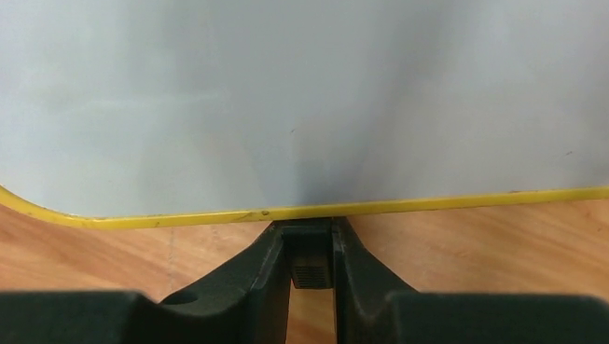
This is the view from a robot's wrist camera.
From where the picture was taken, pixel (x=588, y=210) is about 142 millimeters away.
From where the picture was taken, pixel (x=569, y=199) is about 143 millimeters away.
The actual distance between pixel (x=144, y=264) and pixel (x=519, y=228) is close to 144 millimeters.
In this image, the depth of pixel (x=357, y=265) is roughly 96 millimeters.
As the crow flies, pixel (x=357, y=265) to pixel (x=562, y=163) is 95 millimeters.
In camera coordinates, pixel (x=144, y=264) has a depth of 159 millimeters.
